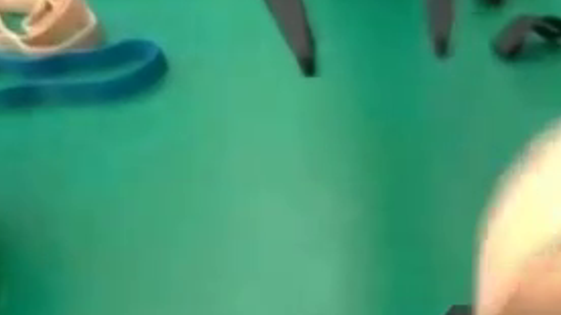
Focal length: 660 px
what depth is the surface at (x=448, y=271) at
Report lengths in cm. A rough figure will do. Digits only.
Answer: 33
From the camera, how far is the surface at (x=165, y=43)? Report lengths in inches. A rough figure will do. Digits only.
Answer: 21
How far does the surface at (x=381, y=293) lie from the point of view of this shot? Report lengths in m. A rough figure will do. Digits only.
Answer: 0.33
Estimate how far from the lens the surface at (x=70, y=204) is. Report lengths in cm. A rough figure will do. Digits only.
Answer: 42
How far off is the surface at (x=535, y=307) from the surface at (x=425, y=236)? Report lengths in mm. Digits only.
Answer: 264
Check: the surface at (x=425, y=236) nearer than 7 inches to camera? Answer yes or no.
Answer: no
